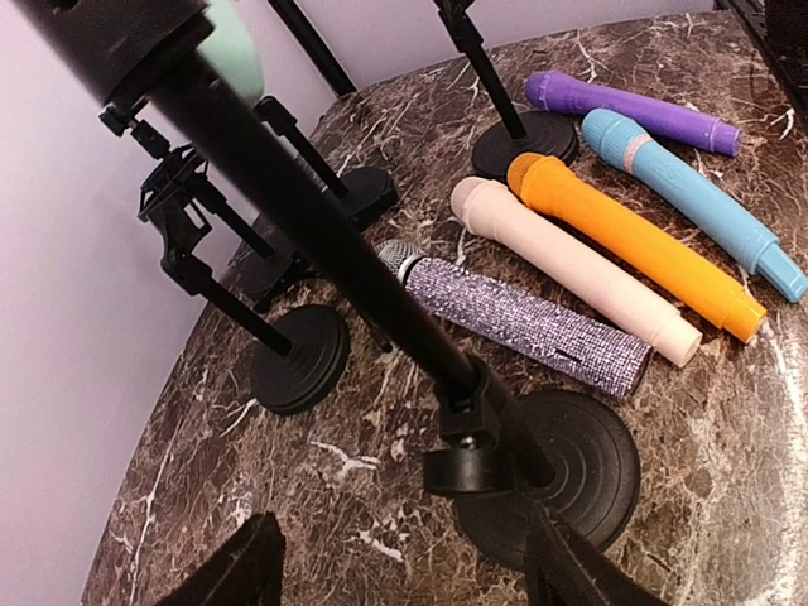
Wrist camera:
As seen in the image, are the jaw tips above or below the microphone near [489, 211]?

The jaw tips appear below the microphone near [489, 211] in the image.

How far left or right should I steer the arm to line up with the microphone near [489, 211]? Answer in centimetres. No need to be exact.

7 centimetres right, roughly.

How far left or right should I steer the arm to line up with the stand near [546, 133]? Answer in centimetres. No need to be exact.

14 centimetres right, roughly.

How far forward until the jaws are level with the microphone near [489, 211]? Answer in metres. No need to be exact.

About 0.27 metres.

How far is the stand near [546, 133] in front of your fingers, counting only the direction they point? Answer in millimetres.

353 millimetres more.

